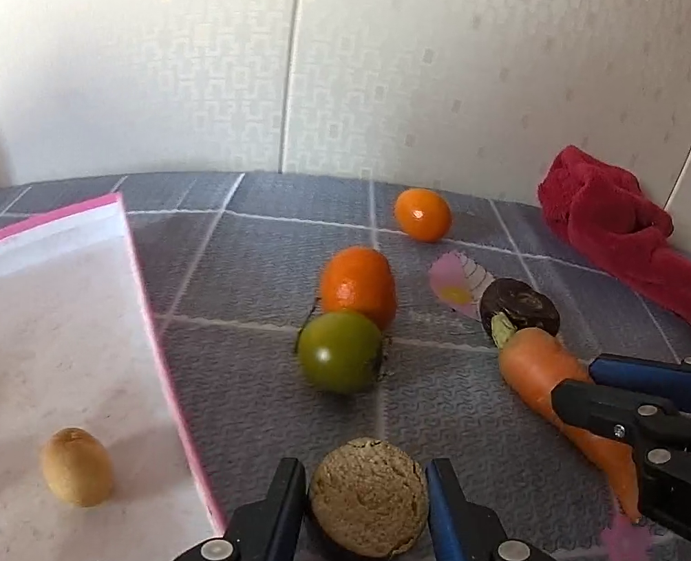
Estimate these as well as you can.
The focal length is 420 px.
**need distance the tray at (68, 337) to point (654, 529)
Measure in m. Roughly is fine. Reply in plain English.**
The segment joining the tray at (68, 337) and point (654, 529) has a length of 0.29 m.

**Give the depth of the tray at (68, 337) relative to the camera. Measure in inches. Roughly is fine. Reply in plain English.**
Looking through the camera, the tray at (68, 337) is about 7 in away.

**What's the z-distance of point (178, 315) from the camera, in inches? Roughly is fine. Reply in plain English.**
In this image, the depth of point (178, 315) is roughly 8 in.

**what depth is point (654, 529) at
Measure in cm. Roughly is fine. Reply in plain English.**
In this image, the depth of point (654, 529) is roughly 12 cm.

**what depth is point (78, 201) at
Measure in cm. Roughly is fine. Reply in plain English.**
Point (78, 201) lies at roughly 29 cm from the camera.

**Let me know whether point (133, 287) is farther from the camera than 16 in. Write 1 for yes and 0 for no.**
0

